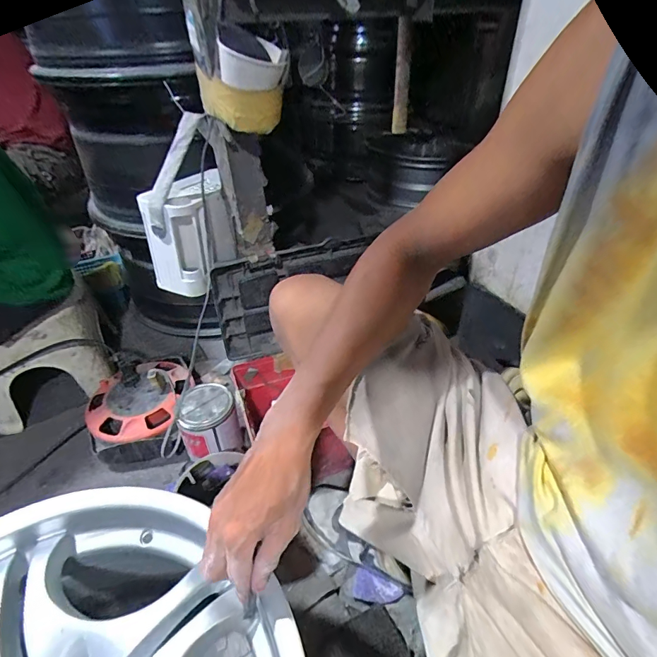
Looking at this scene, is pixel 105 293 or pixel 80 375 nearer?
pixel 80 375

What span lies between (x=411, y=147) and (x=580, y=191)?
47.07 inches

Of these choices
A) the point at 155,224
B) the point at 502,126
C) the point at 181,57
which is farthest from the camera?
the point at 181,57

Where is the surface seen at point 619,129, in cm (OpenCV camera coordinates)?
(14.9, -10.2, 20.8)

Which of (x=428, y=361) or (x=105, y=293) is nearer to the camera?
(x=428, y=361)

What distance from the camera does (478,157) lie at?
322 mm

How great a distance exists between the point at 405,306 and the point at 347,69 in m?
1.23

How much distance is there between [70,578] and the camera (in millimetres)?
502

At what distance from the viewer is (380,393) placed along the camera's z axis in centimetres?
45.4

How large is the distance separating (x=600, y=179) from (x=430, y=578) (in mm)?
385

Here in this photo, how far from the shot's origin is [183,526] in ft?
1.50

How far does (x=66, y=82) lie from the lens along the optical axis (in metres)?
0.69

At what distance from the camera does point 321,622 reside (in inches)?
21.89

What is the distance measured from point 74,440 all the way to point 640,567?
860 mm

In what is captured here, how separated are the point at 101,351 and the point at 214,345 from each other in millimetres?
274

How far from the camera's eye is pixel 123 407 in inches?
29.22

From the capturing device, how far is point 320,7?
549 millimetres

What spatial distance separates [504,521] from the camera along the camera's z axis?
306 millimetres

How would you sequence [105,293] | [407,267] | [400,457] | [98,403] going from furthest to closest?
[105,293] → [98,403] → [400,457] → [407,267]

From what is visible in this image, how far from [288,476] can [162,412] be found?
48.5 cm

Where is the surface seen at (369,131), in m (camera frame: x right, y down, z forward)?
(0.149, -0.711, 1.462)

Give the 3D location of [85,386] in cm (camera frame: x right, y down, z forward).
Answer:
(-49.1, 11.8, 81.8)

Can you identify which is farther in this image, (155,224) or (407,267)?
(155,224)
